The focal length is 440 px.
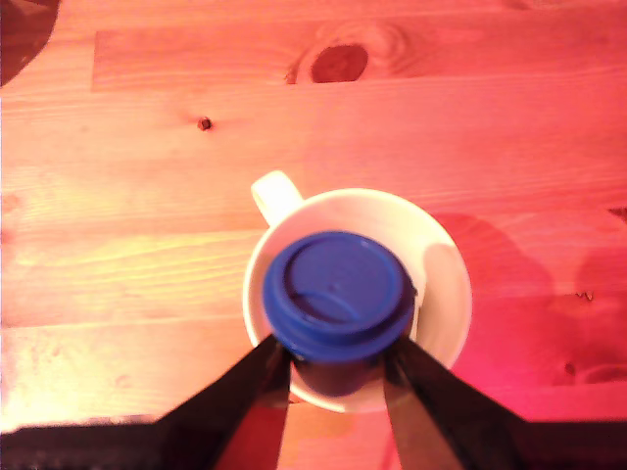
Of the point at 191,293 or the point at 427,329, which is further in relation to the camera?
the point at 191,293

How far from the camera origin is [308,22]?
0.290 metres

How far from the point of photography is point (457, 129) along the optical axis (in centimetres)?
26.8

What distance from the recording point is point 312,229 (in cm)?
18.2

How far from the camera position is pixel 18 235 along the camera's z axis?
9.87 inches

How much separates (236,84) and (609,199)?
23.0cm

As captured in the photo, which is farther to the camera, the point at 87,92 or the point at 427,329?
the point at 87,92

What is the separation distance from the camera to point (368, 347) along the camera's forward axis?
0.310 feet

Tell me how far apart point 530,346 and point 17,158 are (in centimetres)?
30.7

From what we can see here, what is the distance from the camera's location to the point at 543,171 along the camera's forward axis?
0.260m

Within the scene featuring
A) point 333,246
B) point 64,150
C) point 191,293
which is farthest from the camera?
point 64,150

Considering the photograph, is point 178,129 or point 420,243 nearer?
point 420,243

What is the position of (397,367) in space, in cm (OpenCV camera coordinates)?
(2.0, 3.1, 10.4)

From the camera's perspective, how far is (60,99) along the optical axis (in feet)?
0.902

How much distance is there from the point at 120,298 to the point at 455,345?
6.85 inches

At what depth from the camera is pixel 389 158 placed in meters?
0.263

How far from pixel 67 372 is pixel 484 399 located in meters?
0.217

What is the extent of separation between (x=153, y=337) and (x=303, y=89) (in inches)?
6.66

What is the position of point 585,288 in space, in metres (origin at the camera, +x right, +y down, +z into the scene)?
(0.147, 0.029, 0.241)

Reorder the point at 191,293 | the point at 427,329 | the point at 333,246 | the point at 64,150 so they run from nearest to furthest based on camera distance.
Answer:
the point at 333,246 → the point at 427,329 → the point at 191,293 → the point at 64,150

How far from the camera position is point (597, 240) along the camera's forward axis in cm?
24.8

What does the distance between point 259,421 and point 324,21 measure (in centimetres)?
26.6

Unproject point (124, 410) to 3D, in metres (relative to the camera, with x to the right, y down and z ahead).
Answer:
(-0.094, 0.088, 0.224)
